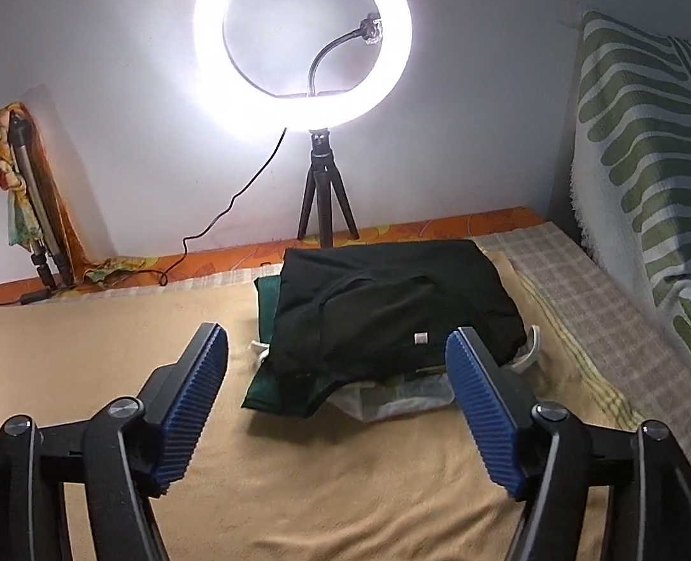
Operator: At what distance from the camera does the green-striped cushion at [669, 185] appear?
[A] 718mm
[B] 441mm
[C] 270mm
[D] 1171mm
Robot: B
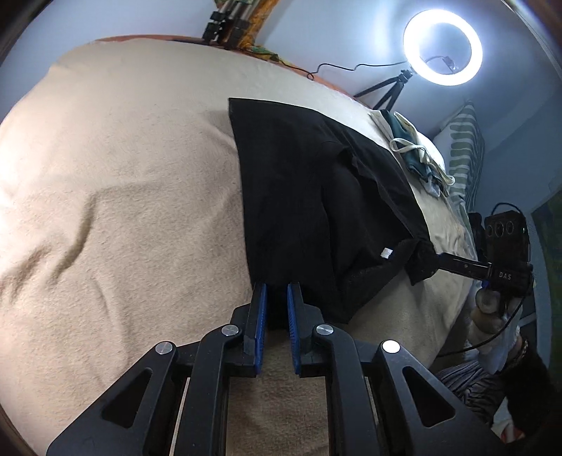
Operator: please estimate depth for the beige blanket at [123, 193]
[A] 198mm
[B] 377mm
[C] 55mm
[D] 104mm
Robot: D
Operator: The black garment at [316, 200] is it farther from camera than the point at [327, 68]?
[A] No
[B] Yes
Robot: A
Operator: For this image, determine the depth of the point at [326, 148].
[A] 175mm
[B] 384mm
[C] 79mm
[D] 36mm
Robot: A
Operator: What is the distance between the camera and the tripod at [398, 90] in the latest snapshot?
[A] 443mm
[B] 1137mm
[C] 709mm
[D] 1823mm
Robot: A
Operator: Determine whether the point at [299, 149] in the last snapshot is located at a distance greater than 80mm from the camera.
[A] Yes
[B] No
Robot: A
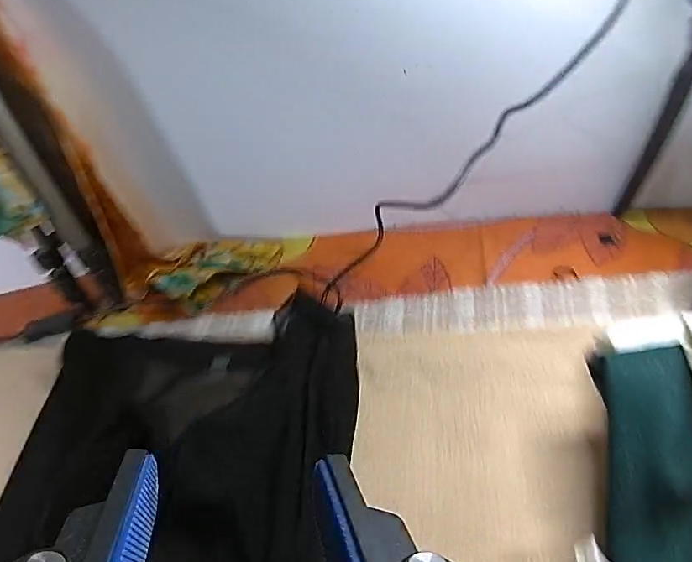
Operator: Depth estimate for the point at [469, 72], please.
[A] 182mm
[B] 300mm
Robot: B
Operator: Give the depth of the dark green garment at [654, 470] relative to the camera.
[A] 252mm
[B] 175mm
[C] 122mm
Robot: B
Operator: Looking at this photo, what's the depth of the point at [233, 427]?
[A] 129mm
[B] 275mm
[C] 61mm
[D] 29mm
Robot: B
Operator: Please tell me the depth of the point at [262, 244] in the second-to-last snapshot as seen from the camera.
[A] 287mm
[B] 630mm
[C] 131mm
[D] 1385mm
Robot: C
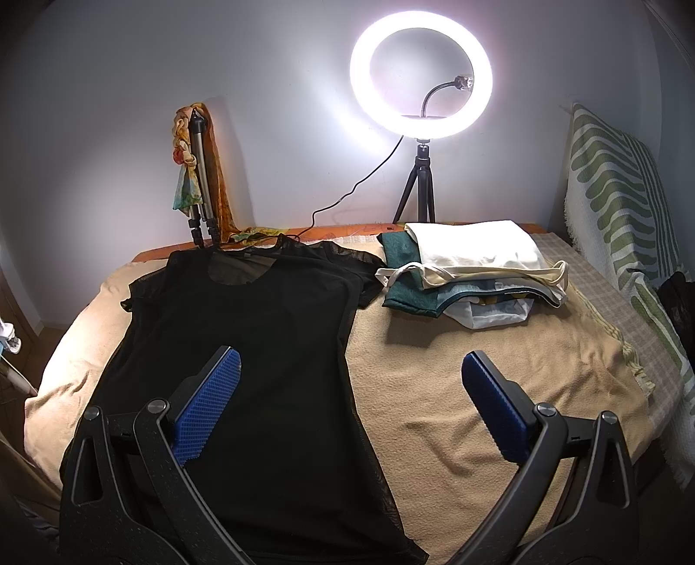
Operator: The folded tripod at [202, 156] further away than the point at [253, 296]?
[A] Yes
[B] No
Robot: A
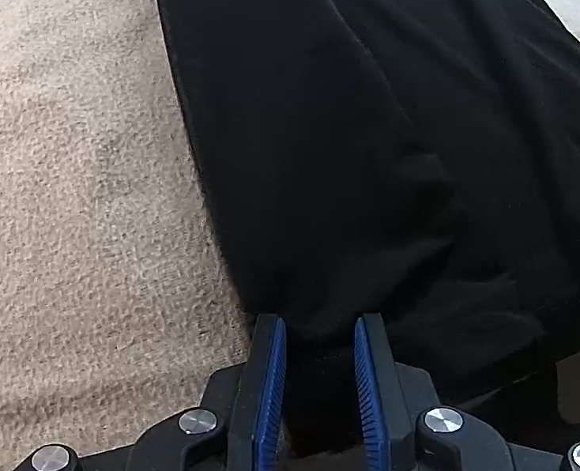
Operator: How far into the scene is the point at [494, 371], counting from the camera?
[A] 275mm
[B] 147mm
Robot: B
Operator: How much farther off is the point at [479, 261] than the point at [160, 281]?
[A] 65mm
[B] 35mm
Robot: B
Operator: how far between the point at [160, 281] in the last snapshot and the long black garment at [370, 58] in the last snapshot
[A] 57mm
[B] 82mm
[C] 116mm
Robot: C
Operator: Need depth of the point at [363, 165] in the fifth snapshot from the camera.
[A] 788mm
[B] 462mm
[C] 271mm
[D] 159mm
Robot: D
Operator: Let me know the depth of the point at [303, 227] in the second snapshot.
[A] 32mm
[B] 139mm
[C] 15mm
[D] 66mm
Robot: B
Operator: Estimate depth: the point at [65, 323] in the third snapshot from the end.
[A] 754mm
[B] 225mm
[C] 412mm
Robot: C
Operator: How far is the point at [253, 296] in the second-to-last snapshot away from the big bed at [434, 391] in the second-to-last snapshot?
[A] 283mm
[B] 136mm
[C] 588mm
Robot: A
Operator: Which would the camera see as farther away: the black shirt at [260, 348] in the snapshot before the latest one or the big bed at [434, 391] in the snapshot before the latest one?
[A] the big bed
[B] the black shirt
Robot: B
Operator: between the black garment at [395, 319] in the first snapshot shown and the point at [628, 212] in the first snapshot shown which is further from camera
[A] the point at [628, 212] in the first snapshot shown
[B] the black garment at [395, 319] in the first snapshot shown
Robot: A
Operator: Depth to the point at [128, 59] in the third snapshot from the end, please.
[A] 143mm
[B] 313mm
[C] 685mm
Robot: B
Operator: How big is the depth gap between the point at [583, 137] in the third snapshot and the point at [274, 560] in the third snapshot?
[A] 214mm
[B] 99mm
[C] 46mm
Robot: B
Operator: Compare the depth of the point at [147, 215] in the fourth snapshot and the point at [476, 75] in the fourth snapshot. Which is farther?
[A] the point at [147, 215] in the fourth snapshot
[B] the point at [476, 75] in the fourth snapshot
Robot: A
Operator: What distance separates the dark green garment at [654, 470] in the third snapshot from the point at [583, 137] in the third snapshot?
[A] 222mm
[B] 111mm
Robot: A
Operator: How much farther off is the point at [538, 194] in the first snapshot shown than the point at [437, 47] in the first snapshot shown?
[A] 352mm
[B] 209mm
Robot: B
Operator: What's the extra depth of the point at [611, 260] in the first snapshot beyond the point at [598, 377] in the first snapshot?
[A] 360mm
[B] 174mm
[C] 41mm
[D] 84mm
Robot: B
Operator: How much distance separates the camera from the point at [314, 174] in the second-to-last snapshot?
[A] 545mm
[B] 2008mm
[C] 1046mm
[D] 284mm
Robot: A
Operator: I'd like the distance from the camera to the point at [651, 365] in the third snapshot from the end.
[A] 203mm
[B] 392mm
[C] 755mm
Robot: A
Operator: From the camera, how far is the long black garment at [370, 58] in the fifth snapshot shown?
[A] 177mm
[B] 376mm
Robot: A
